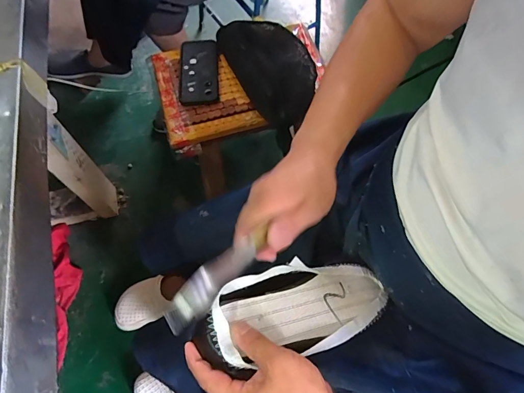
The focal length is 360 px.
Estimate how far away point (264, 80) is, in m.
0.71
